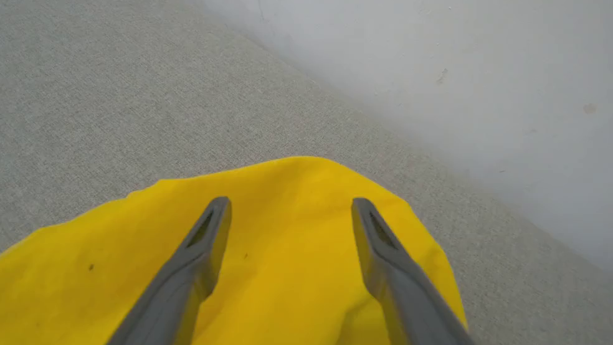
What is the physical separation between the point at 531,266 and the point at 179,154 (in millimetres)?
271

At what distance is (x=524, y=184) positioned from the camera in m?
0.35

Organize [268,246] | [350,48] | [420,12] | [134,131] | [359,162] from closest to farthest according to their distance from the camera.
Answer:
[268,246]
[134,131]
[359,162]
[420,12]
[350,48]

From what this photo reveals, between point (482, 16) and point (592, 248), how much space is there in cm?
29.2

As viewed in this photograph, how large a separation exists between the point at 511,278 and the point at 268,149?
19.8cm

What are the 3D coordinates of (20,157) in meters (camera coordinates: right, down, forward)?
(-0.185, -0.009, 0.187)

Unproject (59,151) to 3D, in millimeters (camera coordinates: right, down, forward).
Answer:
(-165, -14, 195)

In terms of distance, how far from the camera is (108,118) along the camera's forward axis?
22.0cm

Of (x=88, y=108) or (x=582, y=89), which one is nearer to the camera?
(x=88, y=108)

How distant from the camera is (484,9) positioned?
26.0cm

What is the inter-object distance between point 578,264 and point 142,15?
45.4 centimetres

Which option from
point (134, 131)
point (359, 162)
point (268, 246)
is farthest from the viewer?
point (359, 162)

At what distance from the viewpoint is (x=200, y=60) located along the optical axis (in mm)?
281

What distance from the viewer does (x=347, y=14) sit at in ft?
1.10

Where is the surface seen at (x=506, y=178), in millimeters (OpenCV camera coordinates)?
(226, 7, 359)

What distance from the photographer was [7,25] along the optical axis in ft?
0.84

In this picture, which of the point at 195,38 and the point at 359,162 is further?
the point at 195,38

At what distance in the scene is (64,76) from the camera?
0.767 feet

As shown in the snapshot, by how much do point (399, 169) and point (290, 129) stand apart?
0.314 ft

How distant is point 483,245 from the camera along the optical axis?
23.5 centimetres

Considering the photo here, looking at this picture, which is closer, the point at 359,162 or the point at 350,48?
the point at 359,162

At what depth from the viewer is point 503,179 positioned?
0.36m

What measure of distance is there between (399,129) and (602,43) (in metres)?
0.20
